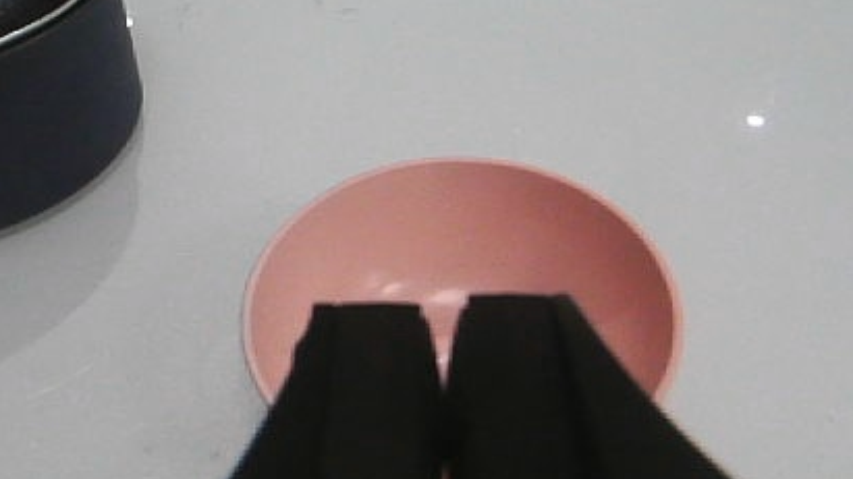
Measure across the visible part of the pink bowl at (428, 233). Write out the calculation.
True size: about 13.3 cm
Opposite edges: (249, 280), (669, 278)
Size in the image = sqrt((669 - 249)^2 + (280 - 278)^2) = 420 px
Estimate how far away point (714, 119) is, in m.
0.479
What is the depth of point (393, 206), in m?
0.368
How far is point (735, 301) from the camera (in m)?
0.388
